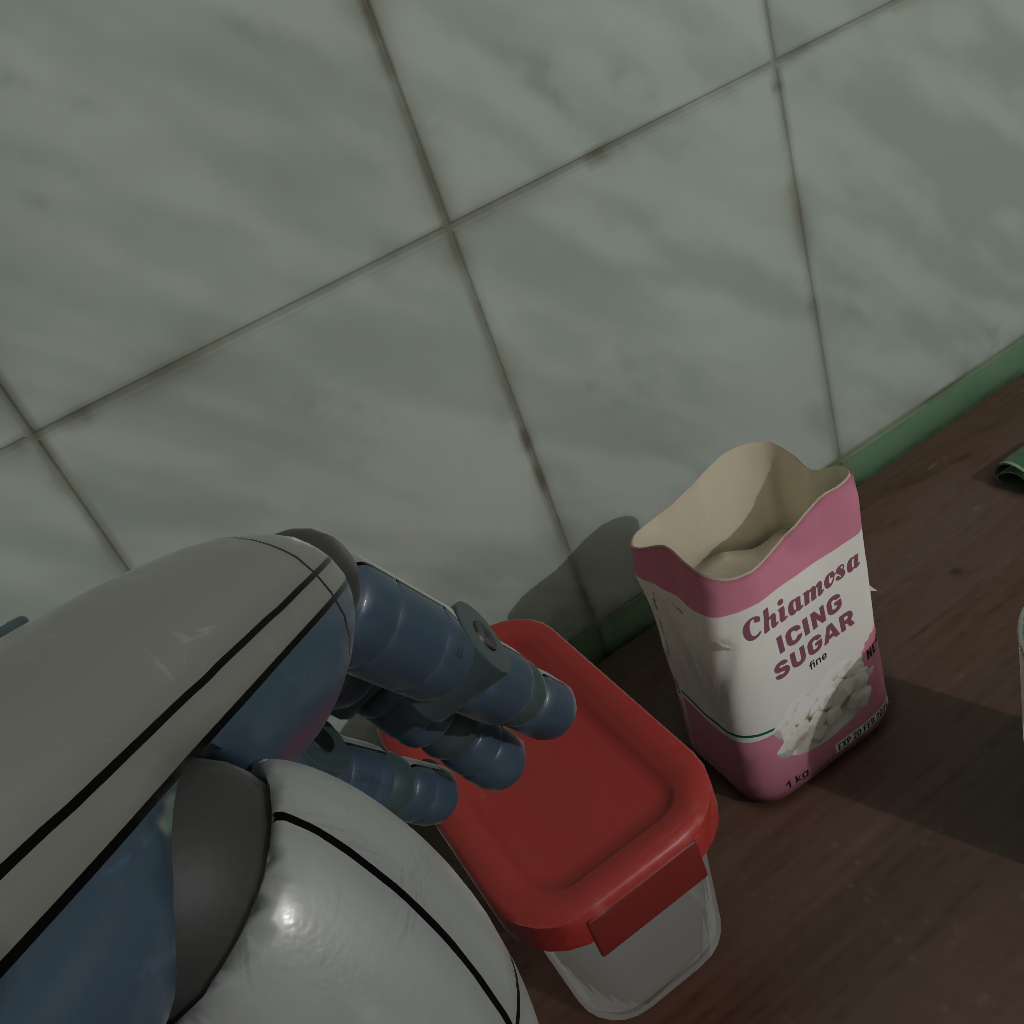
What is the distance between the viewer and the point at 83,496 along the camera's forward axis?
1.314 ft

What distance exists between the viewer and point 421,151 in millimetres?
419

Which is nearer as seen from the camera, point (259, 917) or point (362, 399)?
point (259, 917)

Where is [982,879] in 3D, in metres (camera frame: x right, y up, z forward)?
(0.197, -0.154, 0.397)

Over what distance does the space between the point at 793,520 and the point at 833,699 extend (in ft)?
0.288

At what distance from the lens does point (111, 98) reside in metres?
0.355

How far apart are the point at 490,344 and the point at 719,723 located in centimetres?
21.2

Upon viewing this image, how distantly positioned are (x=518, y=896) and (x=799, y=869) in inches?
5.95

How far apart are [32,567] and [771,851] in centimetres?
35.1

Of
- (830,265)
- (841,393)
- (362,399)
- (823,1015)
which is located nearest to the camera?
(823,1015)

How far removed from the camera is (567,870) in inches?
13.91

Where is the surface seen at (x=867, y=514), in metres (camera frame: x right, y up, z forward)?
(0.227, -0.002, 0.607)

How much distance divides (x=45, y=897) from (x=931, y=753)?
0.463 meters

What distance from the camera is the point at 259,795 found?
83mm

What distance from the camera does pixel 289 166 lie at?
39.4 cm

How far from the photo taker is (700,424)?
55.2cm

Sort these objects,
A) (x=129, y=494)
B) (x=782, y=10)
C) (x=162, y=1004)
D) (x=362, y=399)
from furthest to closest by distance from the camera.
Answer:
(x=782, y=10), (x=362, y=399), (x=129, y=494), (x=162, y=1004)

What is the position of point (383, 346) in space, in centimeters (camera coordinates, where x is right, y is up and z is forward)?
(-6.0, 7.7, 44.1)

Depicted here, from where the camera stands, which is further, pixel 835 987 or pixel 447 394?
pixel 447 394

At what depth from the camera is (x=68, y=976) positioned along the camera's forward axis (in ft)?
0.197

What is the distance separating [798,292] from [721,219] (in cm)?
7.6

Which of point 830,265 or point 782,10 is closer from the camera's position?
point 782,10

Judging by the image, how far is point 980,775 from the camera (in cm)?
43.5
